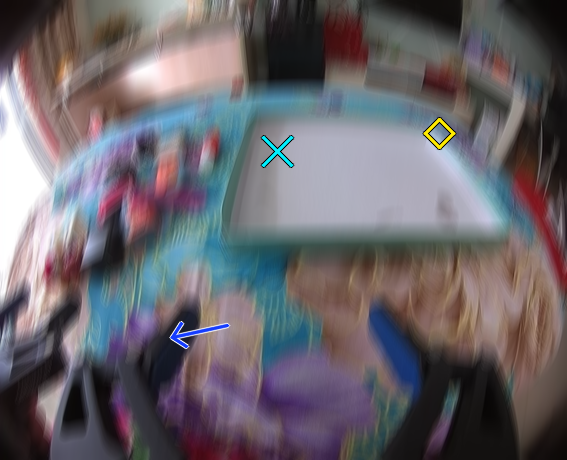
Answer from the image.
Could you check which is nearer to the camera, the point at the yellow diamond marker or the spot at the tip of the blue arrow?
the spot at the tip of the blue arrow
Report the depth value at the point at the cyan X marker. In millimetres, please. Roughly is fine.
253 mm
